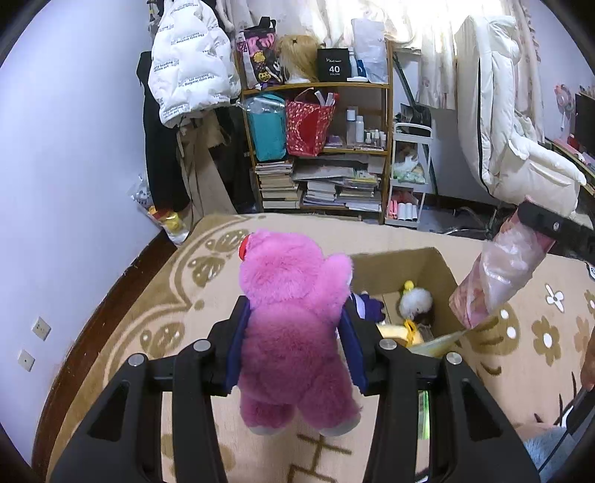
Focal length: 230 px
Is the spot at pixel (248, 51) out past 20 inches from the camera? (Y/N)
Y
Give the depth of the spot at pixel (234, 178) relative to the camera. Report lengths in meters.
1.222 meters
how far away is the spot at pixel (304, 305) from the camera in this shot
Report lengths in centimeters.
10.4 centimeters
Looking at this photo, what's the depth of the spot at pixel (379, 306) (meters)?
0.333 meters
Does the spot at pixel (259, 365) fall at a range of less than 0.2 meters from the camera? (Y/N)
Y
